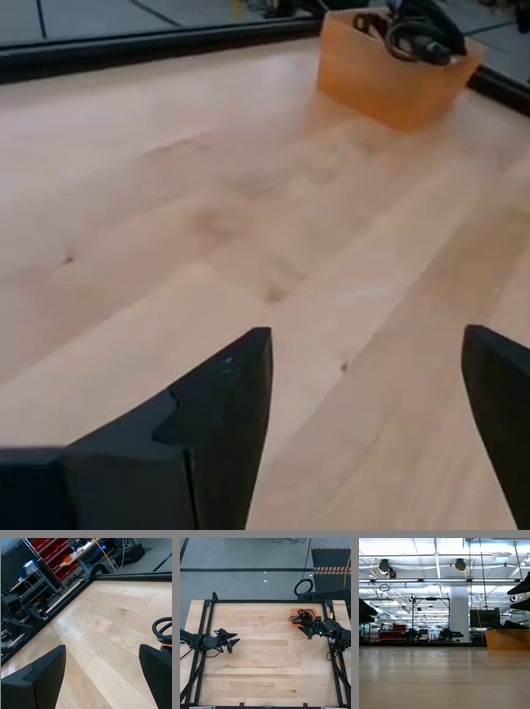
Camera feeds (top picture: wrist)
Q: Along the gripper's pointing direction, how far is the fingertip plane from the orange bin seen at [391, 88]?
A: 37.3 cm
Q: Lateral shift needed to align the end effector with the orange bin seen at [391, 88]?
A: 5.3 cm to the right
